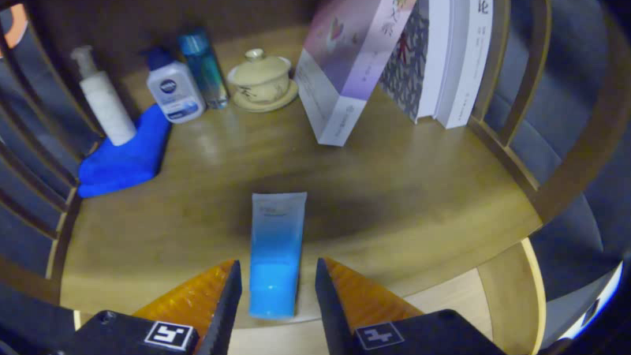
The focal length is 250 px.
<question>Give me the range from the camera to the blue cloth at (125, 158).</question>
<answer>~9.8 in</answer>
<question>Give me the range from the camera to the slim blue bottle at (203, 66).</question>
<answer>~11.1 in</answer>
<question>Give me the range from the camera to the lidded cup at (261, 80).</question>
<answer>~10.6 in</answer>
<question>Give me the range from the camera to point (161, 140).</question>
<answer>~11.3 in</answer>
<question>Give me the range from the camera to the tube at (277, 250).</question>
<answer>~6.7 in</answer>
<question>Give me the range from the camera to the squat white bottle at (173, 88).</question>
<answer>~10.7 in</answer>
